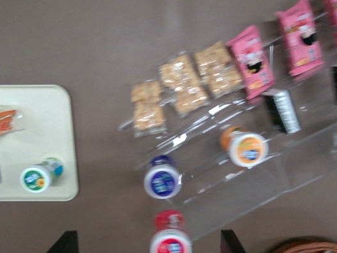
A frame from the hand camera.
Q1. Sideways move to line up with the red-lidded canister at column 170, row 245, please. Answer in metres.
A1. Right by 0.013 m.

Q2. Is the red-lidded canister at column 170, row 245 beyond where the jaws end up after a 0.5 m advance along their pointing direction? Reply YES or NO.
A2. NO.

